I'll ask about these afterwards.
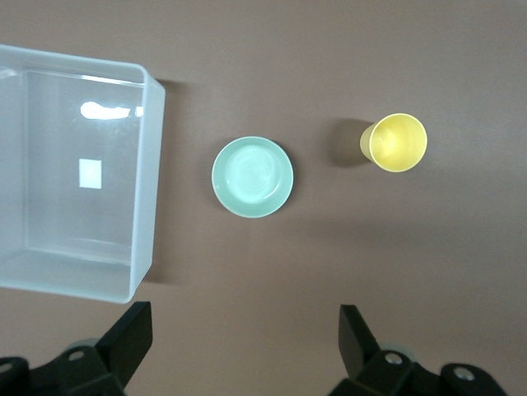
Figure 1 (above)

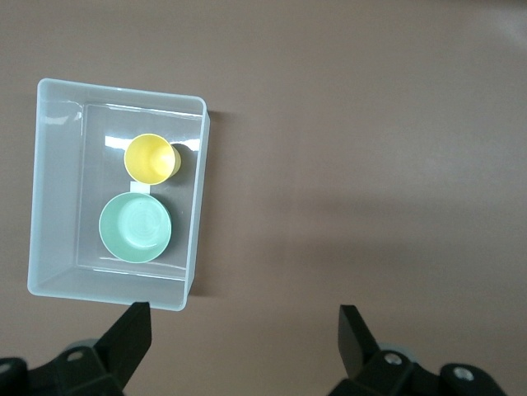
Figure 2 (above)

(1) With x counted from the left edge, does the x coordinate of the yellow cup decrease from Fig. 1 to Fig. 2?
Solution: Yes.
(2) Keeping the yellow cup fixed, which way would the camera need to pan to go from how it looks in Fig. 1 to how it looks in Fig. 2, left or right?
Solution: Right.
